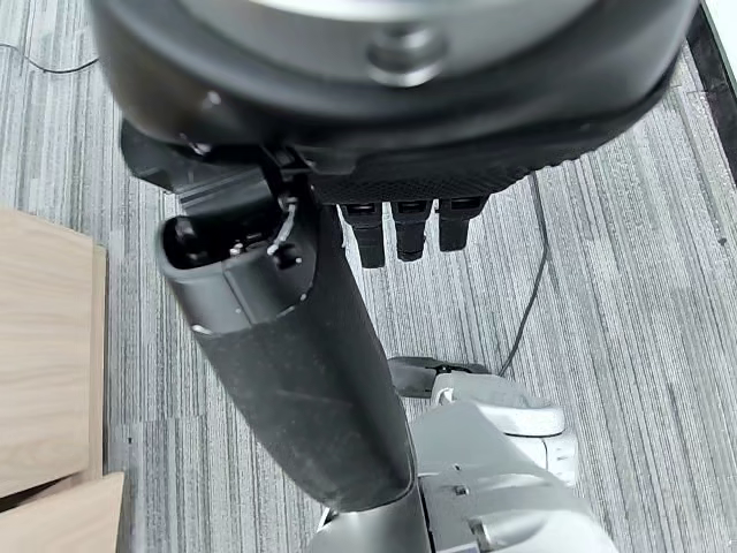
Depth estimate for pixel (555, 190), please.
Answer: approx. 25.0 inches
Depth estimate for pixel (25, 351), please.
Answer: approx. 20.8 inches
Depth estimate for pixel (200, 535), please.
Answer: approx. 24.0 inches
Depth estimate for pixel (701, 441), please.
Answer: approx. 21.6 inches
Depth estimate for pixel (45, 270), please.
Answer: approx. 22.9 inches
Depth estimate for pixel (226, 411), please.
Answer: approx. 25.2 inches
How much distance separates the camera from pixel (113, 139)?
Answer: approx. 30.1 inches
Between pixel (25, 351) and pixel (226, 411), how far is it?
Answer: approx. 12.4 inches
